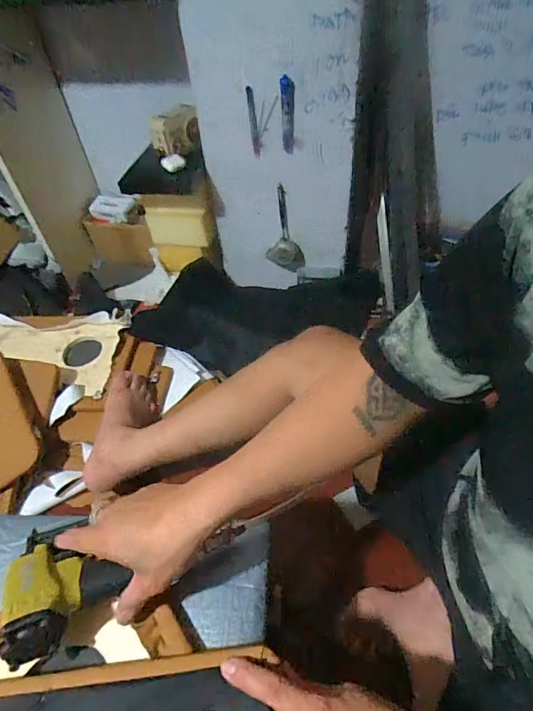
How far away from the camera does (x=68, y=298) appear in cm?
118.0

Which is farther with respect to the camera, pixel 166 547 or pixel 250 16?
pixel 250 16

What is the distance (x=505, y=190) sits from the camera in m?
1.178

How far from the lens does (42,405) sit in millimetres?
833

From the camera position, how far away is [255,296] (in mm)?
1154

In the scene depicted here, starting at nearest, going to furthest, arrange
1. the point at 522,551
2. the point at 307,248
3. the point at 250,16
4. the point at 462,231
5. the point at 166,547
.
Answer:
the point at 522,551, the point at 166,547, the point at 250,16, the point at 307,248, the point at 462,231

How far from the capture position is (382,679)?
0.651 meters

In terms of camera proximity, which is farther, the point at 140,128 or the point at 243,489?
the point at 140,128

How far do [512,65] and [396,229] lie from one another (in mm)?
435

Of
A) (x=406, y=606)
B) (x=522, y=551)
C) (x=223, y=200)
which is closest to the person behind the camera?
(x=522, y=551)

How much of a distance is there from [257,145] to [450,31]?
0.551 m

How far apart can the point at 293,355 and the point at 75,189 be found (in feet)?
3.365

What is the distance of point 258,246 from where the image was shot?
3.555 ft

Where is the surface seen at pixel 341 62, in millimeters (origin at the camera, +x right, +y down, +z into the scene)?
(146, -574, 854)

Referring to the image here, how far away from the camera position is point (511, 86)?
1.026m

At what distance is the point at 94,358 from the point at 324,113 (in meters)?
0.685

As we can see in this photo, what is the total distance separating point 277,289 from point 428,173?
496 mm

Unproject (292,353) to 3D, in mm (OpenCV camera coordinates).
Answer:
(39, -3, 660)

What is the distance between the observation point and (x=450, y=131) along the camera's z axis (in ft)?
3.527

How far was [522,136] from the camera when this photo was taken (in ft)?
3.520

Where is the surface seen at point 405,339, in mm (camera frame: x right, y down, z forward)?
(113, -13, 353)

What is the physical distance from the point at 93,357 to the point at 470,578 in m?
0.802

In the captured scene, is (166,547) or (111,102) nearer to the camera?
(166,547)
